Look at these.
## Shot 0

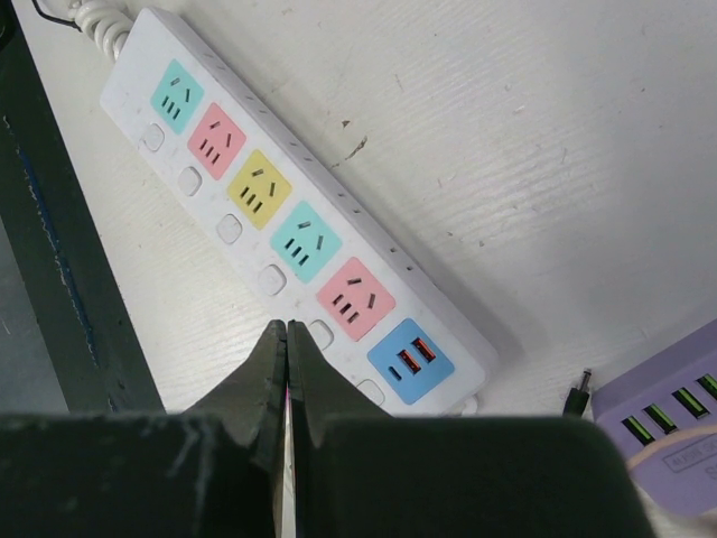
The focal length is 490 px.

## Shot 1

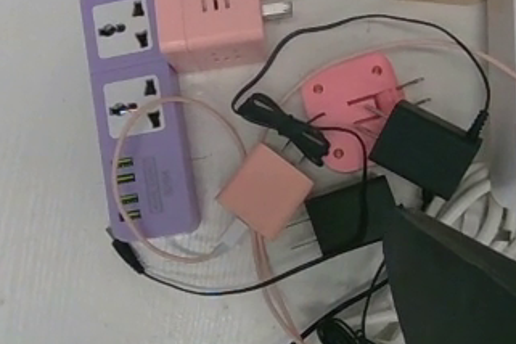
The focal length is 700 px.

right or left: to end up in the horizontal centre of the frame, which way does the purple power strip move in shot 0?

Left

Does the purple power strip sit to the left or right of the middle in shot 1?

Left

